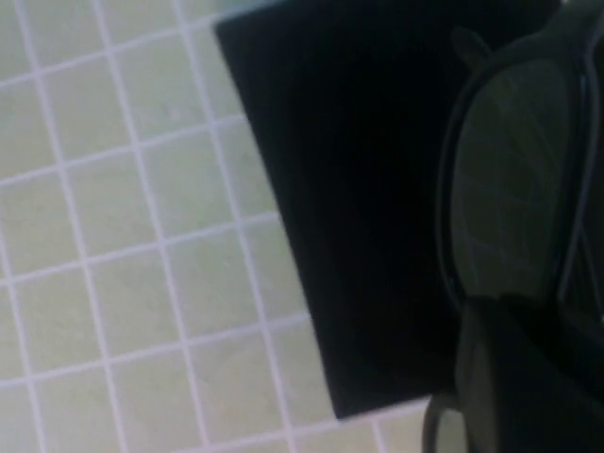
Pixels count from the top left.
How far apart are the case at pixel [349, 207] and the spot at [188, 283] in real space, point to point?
3.4 inches.

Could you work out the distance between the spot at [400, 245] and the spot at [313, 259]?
1.6 inches.

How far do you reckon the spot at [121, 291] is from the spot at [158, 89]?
4.0 inches.

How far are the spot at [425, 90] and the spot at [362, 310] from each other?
4.1 inches.

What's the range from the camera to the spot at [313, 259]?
10.6 inches.

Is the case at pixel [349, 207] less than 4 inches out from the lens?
No.

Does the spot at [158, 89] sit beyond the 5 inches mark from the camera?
Yes.

